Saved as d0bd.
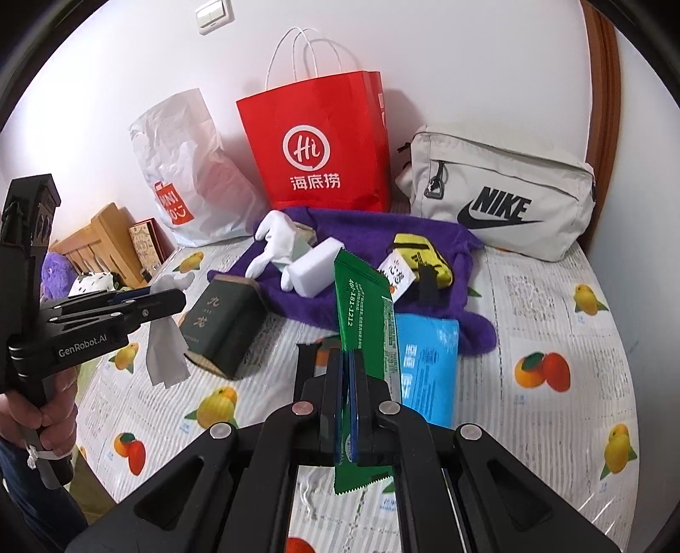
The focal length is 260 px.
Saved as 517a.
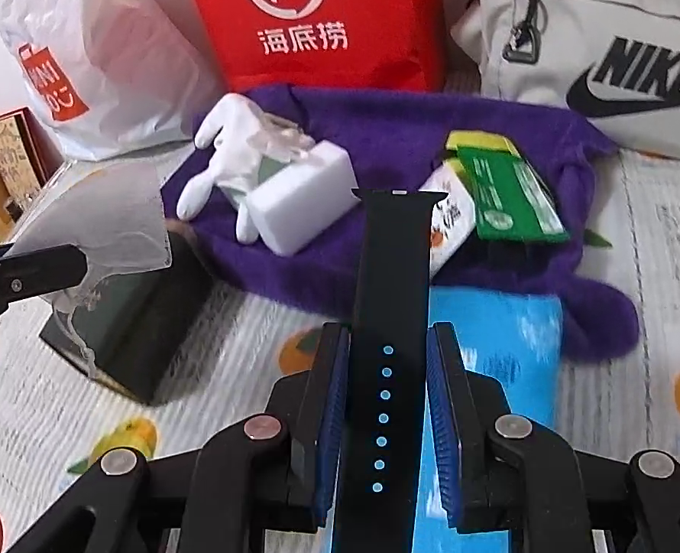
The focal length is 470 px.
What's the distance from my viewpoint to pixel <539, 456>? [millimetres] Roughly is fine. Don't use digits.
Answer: seventy millimetres
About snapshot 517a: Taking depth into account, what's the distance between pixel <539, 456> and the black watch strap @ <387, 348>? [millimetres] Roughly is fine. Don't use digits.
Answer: sixty millimetres
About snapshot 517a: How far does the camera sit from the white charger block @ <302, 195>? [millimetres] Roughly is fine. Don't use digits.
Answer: three hundred twenty-seven millimetres
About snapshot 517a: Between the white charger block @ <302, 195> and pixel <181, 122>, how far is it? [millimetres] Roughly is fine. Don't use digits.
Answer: two hundred forty-two millimetres
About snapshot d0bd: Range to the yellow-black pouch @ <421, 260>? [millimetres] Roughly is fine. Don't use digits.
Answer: three hundred fifty-nine millimetres
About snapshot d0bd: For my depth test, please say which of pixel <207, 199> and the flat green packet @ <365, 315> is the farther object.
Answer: pixel <207, 199>
